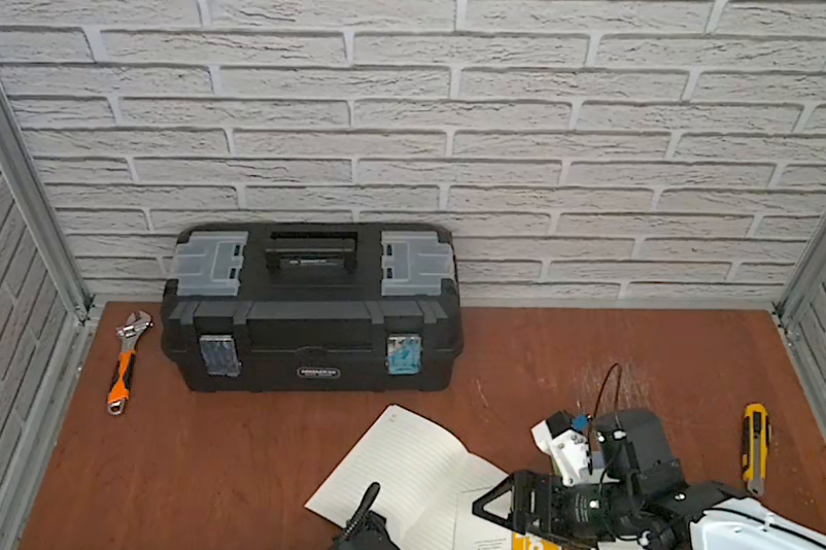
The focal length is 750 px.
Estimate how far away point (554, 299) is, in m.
1.264
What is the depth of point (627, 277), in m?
1.241
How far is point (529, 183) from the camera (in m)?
1.104
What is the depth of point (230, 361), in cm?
102.2
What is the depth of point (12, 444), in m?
1.085
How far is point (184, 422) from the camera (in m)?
1.089
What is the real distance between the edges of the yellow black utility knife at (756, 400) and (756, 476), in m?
0.117
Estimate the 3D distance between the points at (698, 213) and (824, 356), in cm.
31.4
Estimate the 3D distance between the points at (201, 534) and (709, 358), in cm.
79.9
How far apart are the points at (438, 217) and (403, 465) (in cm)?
39.4
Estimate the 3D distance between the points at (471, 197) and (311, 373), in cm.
35.5
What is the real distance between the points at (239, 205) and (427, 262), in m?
0.313
